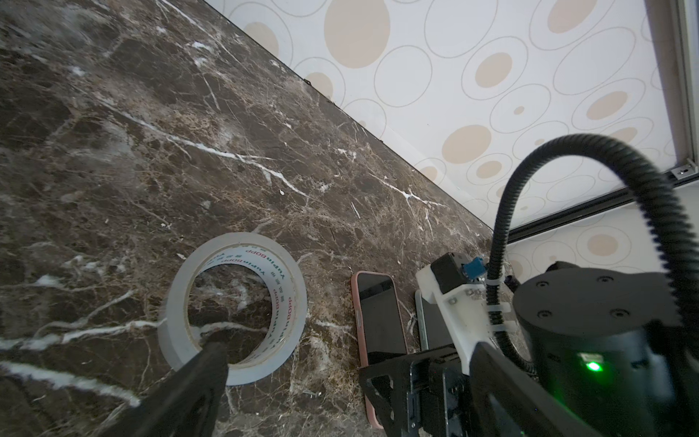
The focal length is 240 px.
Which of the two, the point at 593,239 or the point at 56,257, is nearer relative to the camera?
the point at 56,257

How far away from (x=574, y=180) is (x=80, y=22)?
934 millimetres

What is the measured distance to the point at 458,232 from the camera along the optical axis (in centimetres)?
58.0

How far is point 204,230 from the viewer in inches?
8.46

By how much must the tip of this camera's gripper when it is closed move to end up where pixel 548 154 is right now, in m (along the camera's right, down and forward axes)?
(0.079, -0.074, 0.001)

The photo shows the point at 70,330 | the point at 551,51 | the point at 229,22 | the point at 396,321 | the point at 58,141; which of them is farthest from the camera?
the point at 551,51

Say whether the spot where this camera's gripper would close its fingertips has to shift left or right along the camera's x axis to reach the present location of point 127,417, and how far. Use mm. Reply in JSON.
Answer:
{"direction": "left", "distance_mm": 56}

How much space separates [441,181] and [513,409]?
63.4 centimetres

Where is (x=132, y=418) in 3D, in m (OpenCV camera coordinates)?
(-0.055, 0.048, 0.062)

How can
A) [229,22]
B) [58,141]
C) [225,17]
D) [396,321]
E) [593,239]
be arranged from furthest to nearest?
[593,239] > [225,17] > [229,22] > [396,321] > [58,141]

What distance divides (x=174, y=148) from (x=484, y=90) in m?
0.51

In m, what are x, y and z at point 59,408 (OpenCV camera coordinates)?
(-0.156, 0.097, 0.133)

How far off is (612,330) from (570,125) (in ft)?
1.92

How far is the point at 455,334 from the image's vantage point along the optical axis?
18.8cm

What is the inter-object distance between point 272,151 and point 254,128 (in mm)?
33

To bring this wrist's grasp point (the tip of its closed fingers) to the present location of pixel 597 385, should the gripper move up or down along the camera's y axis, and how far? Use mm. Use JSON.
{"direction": "down", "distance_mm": 19}

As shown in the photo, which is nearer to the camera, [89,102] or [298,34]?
[89,102]

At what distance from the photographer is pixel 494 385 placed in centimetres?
8.0

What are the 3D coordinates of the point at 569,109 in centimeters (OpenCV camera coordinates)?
(44.1, -20.2, 48.3)

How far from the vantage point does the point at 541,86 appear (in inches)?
17.78

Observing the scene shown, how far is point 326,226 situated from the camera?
313mm

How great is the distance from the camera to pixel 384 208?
417 mm

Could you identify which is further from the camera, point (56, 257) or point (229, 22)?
point (229, 22)

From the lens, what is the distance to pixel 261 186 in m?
0.27

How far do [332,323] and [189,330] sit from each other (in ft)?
0.49

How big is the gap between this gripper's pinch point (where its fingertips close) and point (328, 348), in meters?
0.17

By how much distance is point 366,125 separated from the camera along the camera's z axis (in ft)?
1.71
